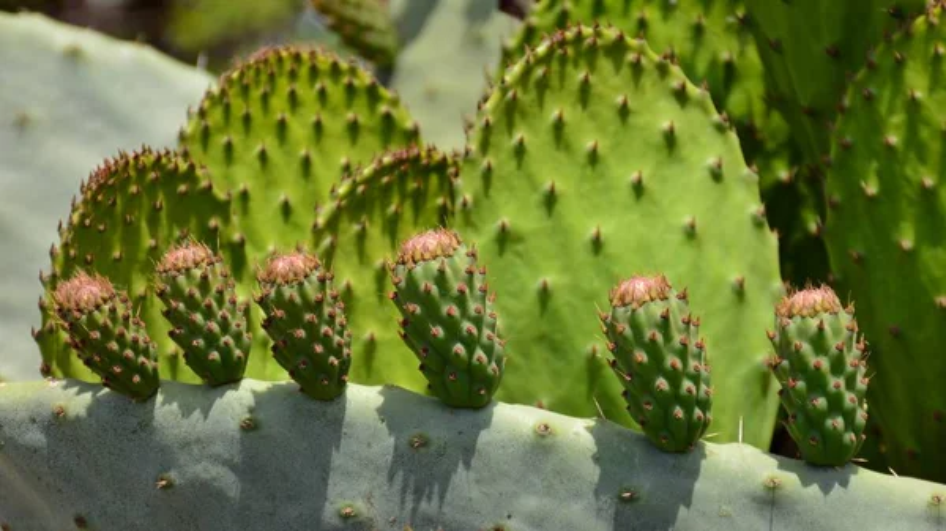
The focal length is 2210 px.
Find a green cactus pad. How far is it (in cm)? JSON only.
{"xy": [614, 216], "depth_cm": 72.2}
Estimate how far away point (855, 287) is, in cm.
72.7
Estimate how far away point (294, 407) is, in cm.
66.3
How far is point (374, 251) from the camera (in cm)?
75.6
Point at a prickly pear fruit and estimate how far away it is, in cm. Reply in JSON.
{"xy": [448, 319], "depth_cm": 64.6}
